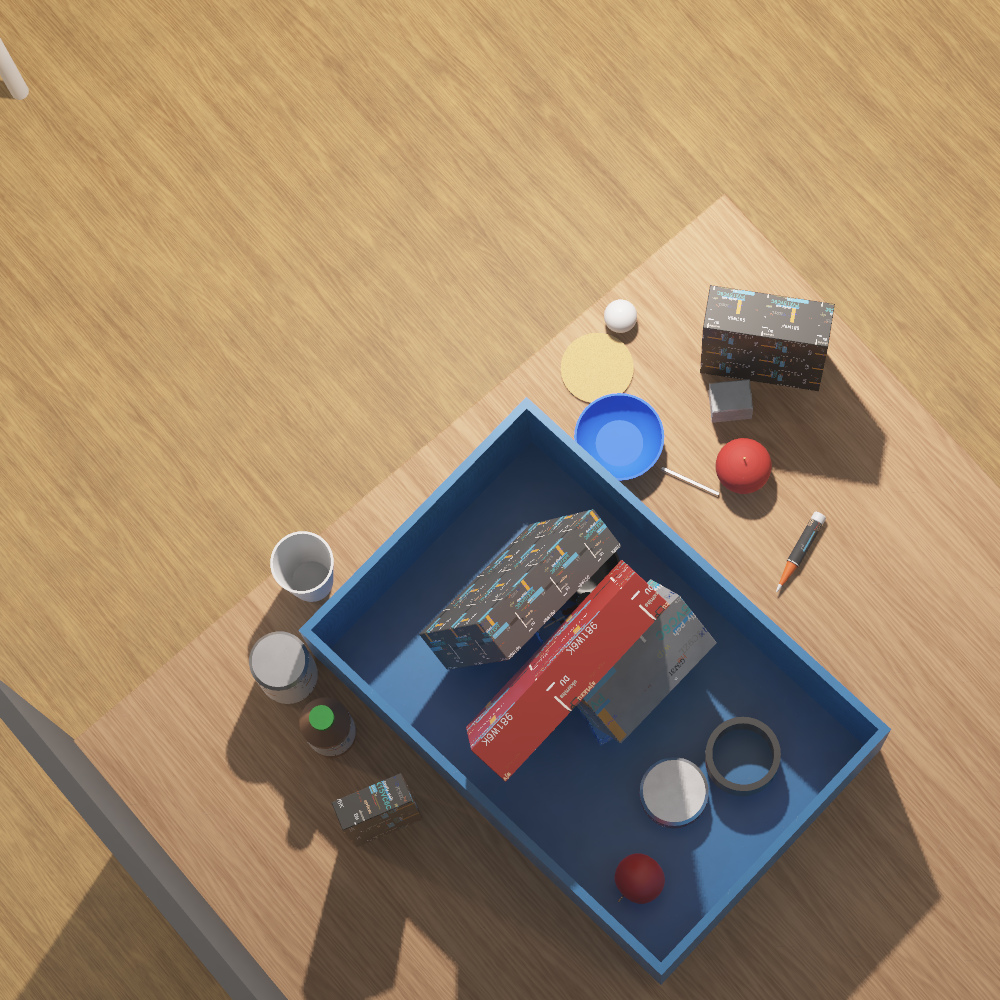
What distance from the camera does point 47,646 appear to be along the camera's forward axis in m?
4.500

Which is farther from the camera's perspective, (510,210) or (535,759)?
(510,210)

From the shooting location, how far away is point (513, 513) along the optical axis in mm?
3830

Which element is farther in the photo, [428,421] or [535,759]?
[428,421]

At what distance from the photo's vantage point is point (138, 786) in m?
3.776

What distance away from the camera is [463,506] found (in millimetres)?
3810

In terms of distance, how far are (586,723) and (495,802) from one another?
0.494ft

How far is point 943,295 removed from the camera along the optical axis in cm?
455.7

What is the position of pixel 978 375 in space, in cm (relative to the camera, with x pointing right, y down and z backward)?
(72.0, -18.7, -452.6)

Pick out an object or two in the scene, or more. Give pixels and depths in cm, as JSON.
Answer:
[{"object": "block", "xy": [730, 400], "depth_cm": 379.8}, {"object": "box", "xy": [647, 669], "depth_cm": 363.2}]

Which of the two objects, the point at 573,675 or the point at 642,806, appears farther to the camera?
the point at 642,806

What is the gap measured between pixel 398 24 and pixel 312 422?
0.653m

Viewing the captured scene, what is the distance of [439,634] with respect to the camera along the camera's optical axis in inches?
143.62

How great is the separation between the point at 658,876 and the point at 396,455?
1.080 metres

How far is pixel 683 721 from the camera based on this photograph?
3759 millimetres

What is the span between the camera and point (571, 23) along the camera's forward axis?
15.369 feet

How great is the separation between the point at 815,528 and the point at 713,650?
0.201m

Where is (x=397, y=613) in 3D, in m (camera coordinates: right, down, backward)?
(-0.130, 0.144, -3.808)
